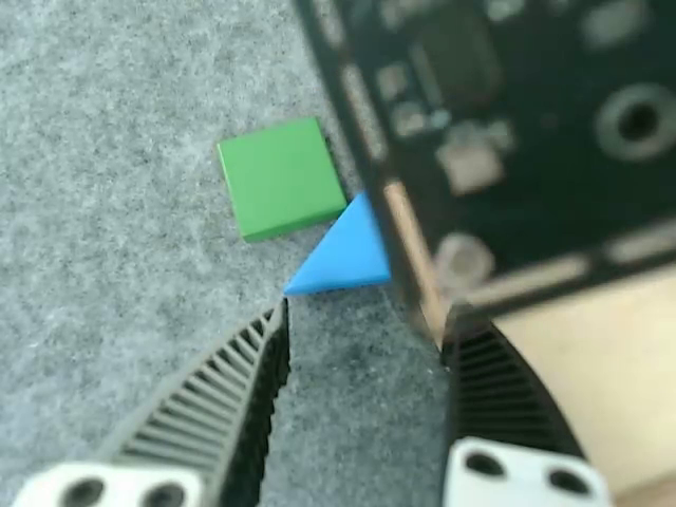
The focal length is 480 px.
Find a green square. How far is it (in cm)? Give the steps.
Pixel: (278, 168)
Endpoints: (230, 193), (332, 165)
Apparent span = √((332 - 230)² + (193 - 165)²) = 106 px
Physical span ≈ 3.1 cm
Depth = focal length · physical span / apparent span = 480 · 3.1 / 106 = 14.0 cm
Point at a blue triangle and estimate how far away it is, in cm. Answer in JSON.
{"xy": [349, 259], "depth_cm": 13.0}
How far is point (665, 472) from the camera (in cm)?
13.4
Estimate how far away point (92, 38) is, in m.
0.160
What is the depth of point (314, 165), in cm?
14.2
